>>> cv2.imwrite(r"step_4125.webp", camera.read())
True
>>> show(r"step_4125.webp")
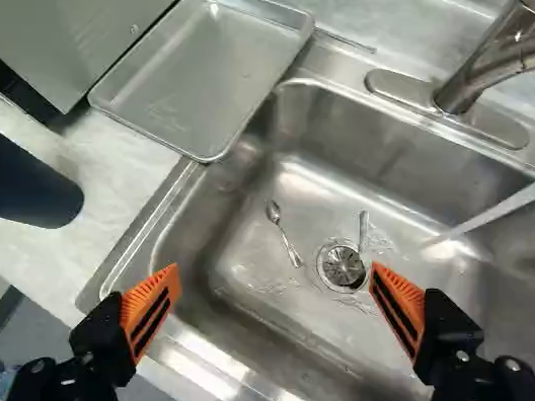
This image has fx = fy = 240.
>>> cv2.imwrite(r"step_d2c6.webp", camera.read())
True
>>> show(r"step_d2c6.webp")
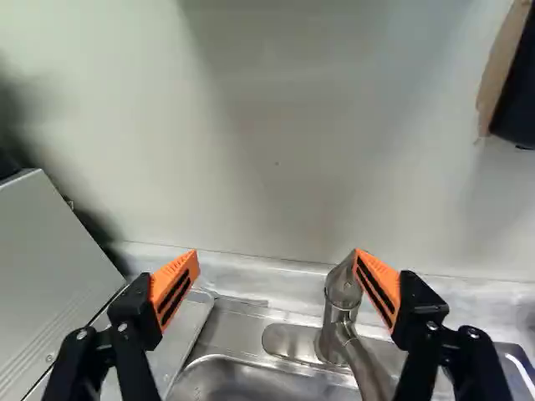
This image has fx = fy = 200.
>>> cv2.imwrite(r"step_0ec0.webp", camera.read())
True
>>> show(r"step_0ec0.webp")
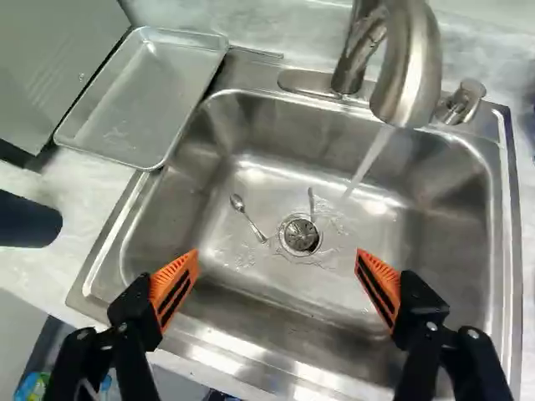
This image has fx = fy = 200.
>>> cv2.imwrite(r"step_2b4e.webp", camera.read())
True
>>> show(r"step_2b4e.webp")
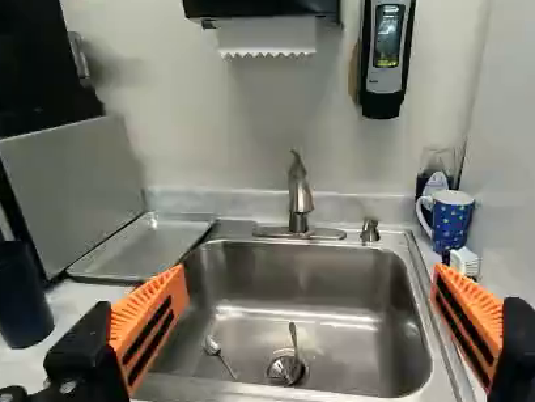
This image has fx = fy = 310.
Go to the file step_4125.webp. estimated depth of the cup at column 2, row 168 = 23.0 centimeters
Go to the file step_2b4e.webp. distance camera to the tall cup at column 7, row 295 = 53.6 centimeters
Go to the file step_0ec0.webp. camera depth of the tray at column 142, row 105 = 39.5 centimeters
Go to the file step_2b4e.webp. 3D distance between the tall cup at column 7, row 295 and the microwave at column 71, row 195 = 27.0 centimeters
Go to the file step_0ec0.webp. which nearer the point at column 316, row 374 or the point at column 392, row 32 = the point at column 392, row 32
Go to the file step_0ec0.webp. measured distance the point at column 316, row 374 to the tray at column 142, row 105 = 54.4 centimeters
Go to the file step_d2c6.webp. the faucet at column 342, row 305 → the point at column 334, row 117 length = 23.5 centimeters
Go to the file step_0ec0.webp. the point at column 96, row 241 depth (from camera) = 31.6 centimeters
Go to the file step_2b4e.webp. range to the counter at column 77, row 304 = 67.1 centimeters
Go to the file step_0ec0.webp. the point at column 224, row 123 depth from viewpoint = 44.8 centimeters
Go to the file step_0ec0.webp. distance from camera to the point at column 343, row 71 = 33.2 centimeters
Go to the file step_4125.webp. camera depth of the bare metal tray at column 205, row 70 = 41.6 centimeters
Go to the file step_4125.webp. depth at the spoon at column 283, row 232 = 53.2 centimeters
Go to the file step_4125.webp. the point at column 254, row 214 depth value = 53.7 centimeters
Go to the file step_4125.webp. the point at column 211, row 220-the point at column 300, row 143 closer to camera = the point at column 211, row 220
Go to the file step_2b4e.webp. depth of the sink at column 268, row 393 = 44.9 centimeters
